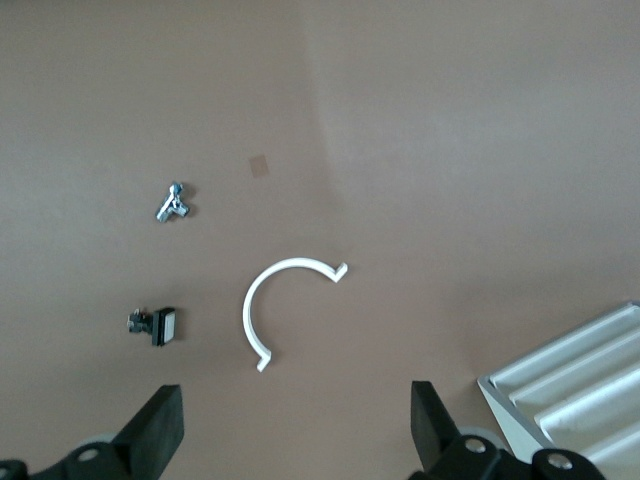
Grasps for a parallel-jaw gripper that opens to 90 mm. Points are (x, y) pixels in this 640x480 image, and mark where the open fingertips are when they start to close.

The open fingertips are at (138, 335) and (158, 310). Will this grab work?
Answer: No

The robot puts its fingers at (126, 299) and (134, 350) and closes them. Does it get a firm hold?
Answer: No

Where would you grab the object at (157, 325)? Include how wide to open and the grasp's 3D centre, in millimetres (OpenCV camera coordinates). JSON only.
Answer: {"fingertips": [[121, 325], [183, 326]], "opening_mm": 89, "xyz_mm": [-248, 119, 562]}

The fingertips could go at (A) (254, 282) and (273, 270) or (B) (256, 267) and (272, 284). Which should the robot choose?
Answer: B

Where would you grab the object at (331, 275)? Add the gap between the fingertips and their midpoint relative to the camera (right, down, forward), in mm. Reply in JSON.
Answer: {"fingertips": [[251, 273], [267, 286]], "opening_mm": 31, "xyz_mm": [-93, 53, 569]}

